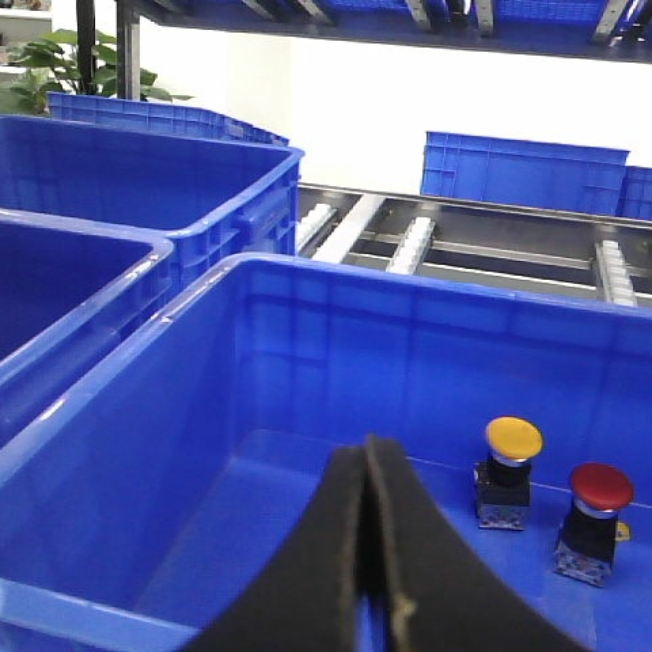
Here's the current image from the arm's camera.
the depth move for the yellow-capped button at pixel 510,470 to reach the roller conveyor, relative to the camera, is farther
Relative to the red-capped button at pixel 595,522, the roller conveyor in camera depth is farther.
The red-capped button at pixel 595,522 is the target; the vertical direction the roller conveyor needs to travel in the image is down.
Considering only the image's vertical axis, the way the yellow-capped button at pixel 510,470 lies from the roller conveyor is down.
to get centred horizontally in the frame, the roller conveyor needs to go left.
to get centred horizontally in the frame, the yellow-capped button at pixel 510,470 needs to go left.
